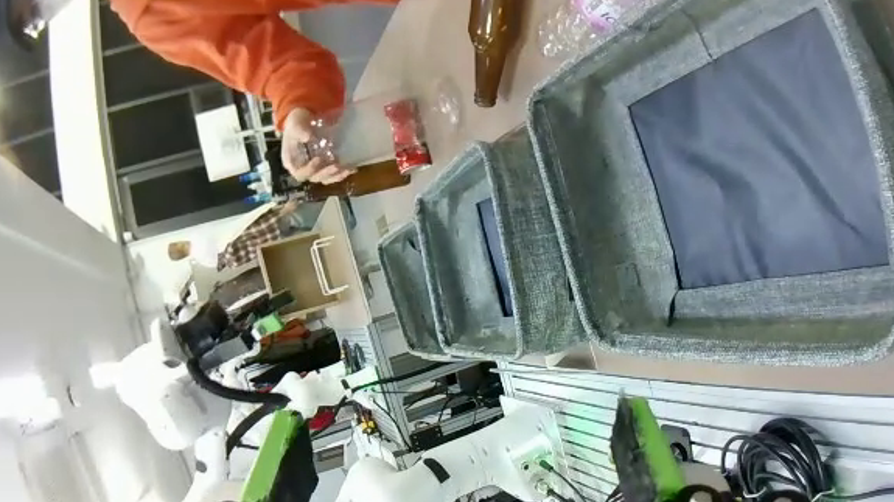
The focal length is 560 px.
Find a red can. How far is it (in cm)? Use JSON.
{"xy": [412, 156], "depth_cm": 89.6}
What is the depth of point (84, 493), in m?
2.568
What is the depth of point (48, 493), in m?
2.141
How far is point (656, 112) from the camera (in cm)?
41.6
